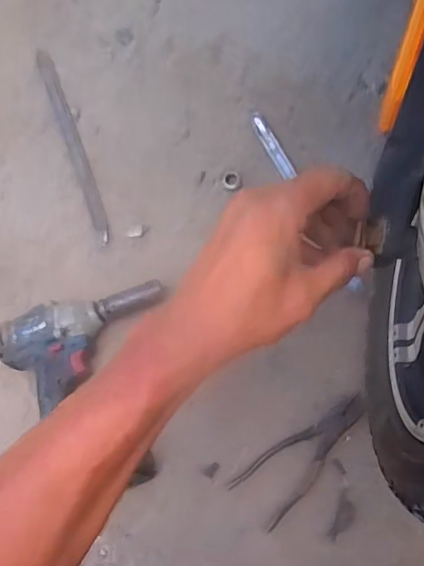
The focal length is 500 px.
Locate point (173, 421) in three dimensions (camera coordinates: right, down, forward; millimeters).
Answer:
(-46, 177, 616)

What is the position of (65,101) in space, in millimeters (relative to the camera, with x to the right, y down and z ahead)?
(-180, -213, 812)

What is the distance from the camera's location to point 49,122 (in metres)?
0.800

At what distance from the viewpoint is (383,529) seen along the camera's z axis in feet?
1.634

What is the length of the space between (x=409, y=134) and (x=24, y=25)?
707mm

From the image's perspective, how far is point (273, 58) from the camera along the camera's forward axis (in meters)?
0.783

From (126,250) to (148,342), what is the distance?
0.416 meters

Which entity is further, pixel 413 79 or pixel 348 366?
pixel 348 366

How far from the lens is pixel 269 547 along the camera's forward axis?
514mm

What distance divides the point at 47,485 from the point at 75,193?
52.8 cm

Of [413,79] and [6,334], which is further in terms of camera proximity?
[6,334]

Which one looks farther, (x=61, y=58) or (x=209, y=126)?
(x=61, y=58)

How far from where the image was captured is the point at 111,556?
56.2 centimetres

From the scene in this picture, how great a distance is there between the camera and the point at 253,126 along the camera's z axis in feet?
2.387

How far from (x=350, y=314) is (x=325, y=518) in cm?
24.8

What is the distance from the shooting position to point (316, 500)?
1.728 feet

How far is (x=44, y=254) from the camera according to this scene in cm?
75.1

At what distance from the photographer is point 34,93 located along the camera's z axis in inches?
32.46

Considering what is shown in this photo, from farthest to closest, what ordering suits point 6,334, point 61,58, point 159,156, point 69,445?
point 61,58 > point 159,156 > point 6,334 > point 69,445

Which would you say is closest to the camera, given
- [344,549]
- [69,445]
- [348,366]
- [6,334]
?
[69,445]

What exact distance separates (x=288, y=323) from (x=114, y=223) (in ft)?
1.486

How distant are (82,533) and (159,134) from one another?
0.578 m

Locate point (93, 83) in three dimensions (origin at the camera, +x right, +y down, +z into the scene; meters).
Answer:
(-0.142, -0.239, 0.816)
